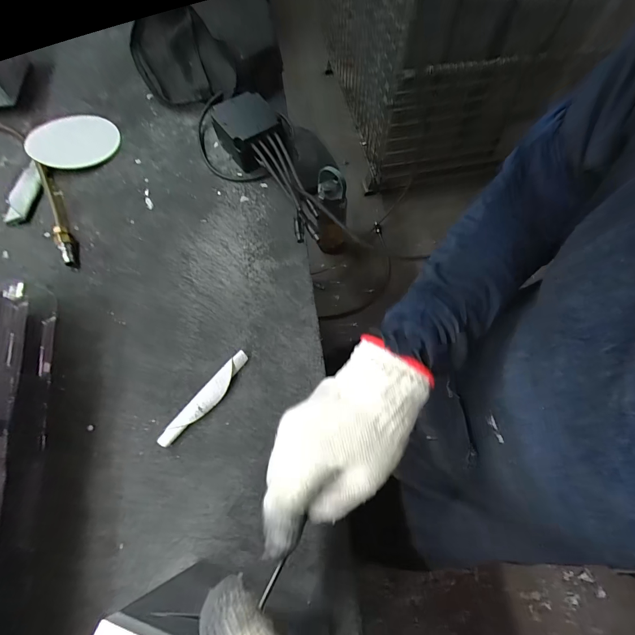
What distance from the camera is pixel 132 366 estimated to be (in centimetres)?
38.1

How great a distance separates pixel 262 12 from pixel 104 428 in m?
0.64

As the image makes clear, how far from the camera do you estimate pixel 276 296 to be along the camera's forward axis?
412 millimetres

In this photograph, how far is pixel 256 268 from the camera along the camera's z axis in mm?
433

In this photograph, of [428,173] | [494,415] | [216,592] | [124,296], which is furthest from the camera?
[428,173]

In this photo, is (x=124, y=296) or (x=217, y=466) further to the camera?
(x=124, y=296)

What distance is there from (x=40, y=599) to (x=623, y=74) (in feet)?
1.86

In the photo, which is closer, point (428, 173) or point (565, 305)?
point (565, 305)

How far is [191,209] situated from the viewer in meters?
0.48

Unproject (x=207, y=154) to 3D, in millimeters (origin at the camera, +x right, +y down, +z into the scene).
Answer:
(-159, -238, 528)

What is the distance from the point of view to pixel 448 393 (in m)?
0.35

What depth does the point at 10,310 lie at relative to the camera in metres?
0.37

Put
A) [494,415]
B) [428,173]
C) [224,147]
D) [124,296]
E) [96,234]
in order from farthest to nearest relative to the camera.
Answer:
[428,173] → [224,147] → [96,234] → [124,296] → [494,415]

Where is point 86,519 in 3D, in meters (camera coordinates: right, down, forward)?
(-0.215, 0.190, 0.317)

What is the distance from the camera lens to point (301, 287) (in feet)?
1.36

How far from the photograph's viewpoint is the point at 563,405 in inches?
8.12

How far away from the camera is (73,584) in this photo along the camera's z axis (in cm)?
29.4

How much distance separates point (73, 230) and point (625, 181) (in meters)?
0.56

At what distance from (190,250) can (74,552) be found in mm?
335

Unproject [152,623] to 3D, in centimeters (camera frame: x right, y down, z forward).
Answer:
(-9.2, 17.2, 18.2)

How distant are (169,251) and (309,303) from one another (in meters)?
0.19

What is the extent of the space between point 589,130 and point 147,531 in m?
0.47

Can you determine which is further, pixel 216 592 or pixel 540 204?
pixel 540 204
